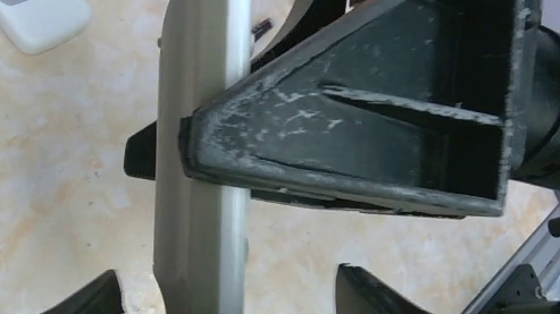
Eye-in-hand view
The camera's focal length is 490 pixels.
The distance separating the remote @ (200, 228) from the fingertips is 41 mm.
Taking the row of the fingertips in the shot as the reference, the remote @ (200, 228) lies above it.
